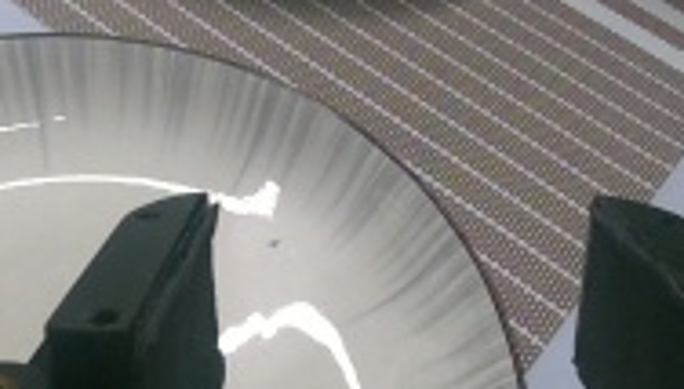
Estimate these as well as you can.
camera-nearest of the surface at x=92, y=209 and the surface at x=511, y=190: the surface at x=92, y=209
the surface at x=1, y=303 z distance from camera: 17.7 cm
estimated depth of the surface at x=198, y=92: 20.0 cm
